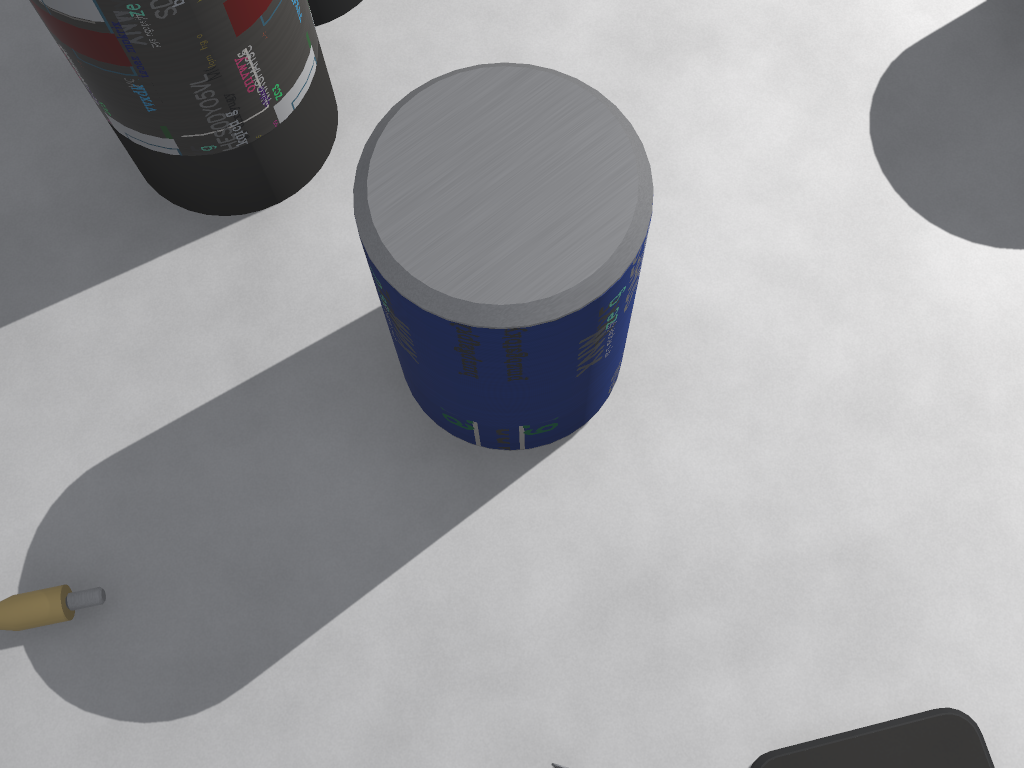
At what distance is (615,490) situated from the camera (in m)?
0.354

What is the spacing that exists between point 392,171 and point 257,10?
0.081 metres

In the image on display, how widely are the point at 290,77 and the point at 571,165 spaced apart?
0.122m

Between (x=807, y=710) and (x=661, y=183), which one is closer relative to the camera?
(x=807, y=710)

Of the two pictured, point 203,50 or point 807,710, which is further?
point 807,710

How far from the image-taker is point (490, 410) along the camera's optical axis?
318mm

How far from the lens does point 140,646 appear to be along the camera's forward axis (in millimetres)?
340

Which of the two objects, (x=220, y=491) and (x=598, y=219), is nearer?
(x=598, y=219)

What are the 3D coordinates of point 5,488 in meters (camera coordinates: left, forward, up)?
(0.164, 0.359, -0.034)

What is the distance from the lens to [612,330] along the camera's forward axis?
295 mm

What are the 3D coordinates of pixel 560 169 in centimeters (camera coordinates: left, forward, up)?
(-1.2, 26.9, 5.2)

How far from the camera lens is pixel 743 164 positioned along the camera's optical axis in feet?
1.293

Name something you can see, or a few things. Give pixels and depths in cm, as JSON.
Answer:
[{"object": "plug", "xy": [46, 606], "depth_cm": 33.4}]

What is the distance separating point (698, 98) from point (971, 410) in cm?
14.6

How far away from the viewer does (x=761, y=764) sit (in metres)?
0.318

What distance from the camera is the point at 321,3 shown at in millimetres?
408

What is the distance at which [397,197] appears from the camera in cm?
26.7

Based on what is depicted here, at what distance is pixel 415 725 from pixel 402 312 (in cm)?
13.2
